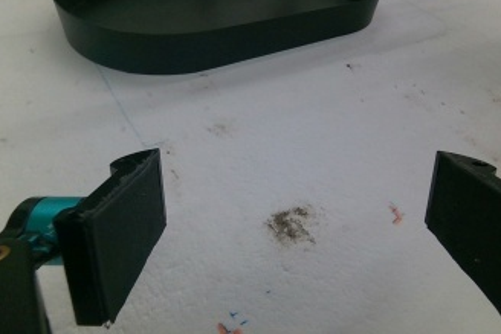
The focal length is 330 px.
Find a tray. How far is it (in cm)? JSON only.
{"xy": [168, 51], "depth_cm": 21.5}
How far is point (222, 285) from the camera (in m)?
0.135
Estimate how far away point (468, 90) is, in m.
0.260
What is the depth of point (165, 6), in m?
0.295
